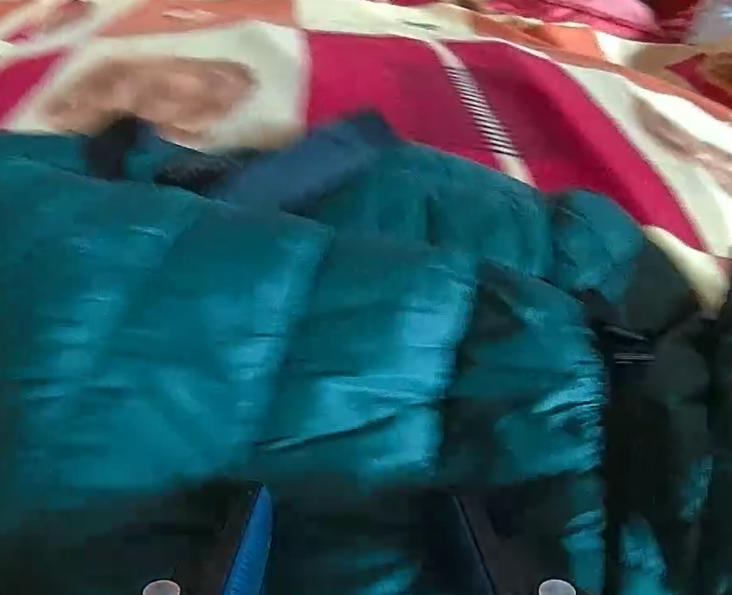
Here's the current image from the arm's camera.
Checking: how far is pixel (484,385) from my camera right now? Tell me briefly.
It's 131 mm away.
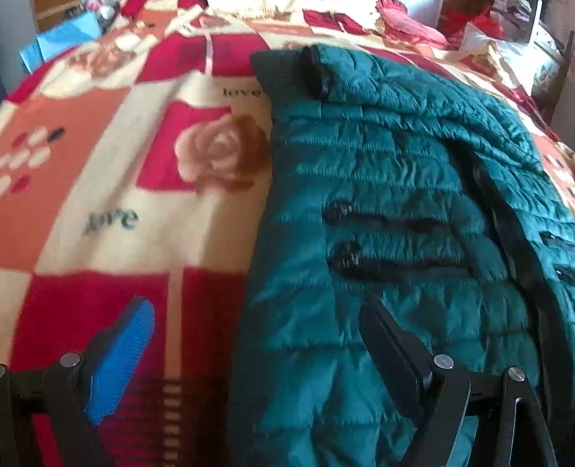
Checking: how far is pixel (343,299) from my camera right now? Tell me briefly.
It's 162 mm away.
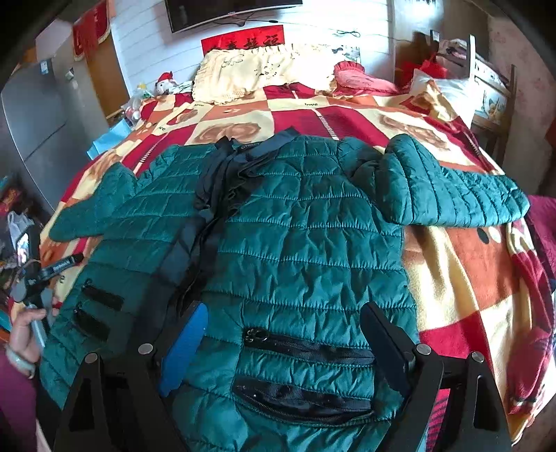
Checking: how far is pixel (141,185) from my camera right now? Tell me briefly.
It's 340 mm away.
